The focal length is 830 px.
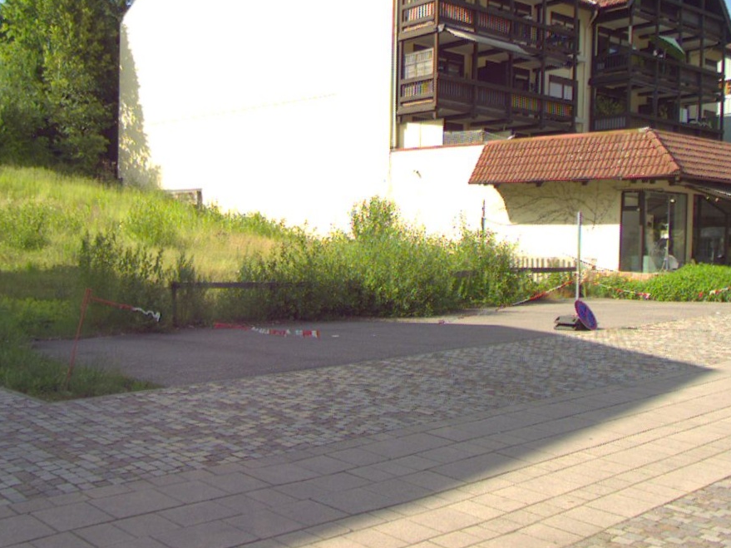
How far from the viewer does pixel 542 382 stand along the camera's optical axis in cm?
976

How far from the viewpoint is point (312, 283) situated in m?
16.5

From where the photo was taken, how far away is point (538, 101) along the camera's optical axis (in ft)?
115

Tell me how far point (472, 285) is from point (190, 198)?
2012 cm

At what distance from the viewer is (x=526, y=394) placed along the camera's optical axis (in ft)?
29.1

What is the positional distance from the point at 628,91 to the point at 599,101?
2841 millimetres

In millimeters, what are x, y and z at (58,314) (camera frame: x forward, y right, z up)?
(13004, -5036, -658)

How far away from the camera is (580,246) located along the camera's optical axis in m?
27.8

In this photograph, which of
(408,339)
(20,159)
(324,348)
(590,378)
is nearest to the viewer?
(590,378)

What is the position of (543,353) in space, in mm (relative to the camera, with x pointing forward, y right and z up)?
(11826, 2329, -1033)

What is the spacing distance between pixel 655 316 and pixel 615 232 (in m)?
9.65

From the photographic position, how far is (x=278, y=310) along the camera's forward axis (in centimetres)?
1636

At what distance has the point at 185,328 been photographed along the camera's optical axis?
554 inches

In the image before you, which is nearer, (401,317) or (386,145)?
(401,317)

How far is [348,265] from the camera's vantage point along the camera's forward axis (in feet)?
59.3

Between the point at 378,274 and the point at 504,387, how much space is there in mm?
9468

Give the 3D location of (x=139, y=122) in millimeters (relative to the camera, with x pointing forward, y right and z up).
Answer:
(40988, -11567, 7513)

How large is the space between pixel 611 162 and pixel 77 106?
27.0 meters

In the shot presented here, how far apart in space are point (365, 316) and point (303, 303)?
1625mm

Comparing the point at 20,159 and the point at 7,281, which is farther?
the point at 20,159

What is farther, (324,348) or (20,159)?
(20,159)

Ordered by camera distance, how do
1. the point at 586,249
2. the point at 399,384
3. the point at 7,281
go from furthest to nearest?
the point at 586,249, the point at 7,281, the point at 399,384

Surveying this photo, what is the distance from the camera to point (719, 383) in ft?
34.1
